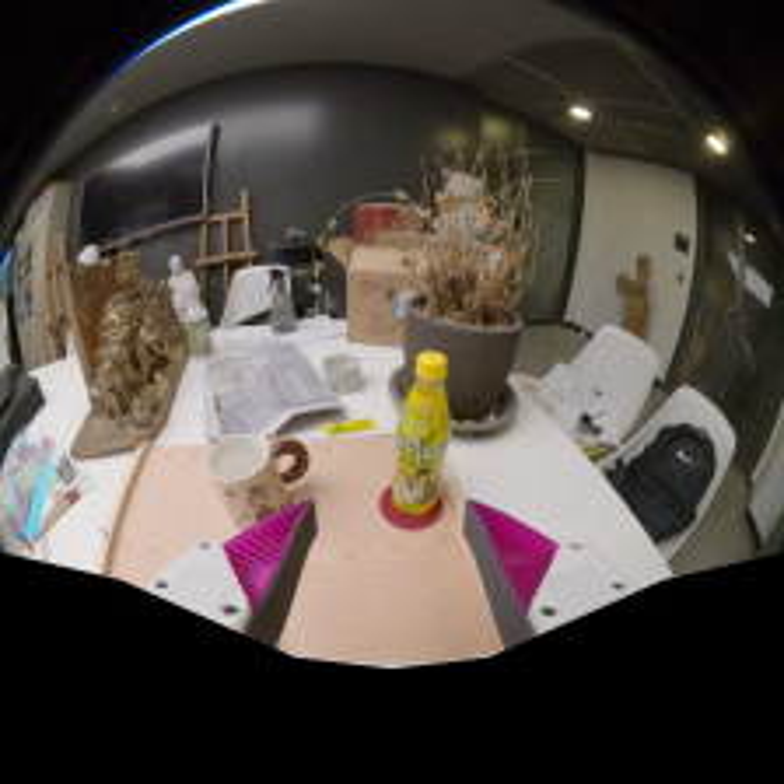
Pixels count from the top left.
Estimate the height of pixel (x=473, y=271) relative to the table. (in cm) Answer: 27.3
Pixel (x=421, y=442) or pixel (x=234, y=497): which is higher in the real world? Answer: pixel (x=421, y=442)
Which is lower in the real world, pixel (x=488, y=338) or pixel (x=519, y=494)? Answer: pixel (x=519, y=494)
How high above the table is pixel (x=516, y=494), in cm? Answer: 0.0
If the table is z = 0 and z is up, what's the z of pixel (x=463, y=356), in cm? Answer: 15.4
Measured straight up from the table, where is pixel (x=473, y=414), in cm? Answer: 2.8
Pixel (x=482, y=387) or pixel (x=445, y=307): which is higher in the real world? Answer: pixel (x=445, y=307)
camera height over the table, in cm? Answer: 36.8
